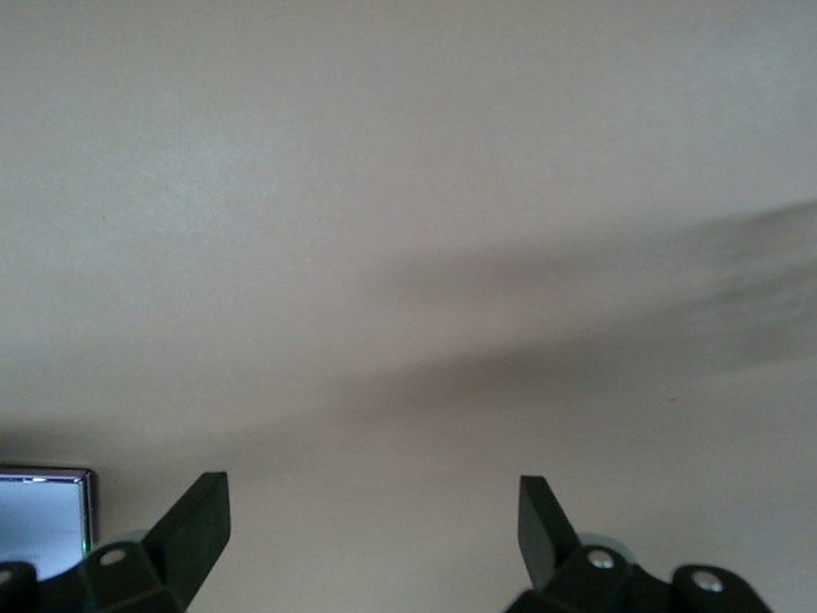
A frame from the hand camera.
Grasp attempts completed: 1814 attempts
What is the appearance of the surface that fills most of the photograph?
It is a plain, pale greyish-beige surface with soft shadows across it.

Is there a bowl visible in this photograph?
No, there is not.

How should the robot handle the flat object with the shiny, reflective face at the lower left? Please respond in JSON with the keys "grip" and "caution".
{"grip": "Hold it gently by its opposite edges.", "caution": "Avoid pressing on or scratching the glossy face."}

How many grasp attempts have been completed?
A total of 1814 grasp attempts have been completed.

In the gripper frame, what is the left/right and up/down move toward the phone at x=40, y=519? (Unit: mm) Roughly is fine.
239 millimetres to the left; 102 millimetres down.

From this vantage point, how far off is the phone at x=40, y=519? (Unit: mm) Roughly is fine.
Approximately 332 millimetres.

